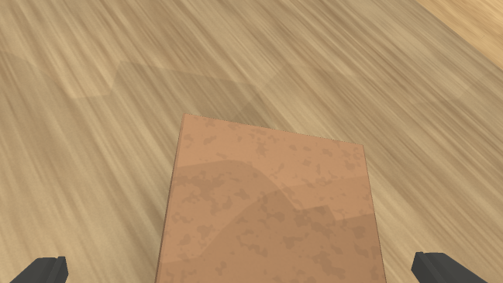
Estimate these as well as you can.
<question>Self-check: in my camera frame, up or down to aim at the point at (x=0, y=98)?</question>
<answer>Up.</answer>
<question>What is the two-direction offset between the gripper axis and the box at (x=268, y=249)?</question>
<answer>0.008 m right; 0.002 m up.</answer>
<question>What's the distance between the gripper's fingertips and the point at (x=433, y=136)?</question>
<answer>About 0.164 m.</answer>
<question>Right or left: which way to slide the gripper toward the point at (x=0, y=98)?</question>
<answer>Left.</answer>
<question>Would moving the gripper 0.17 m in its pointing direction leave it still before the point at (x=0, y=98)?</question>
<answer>Nope.</answer>
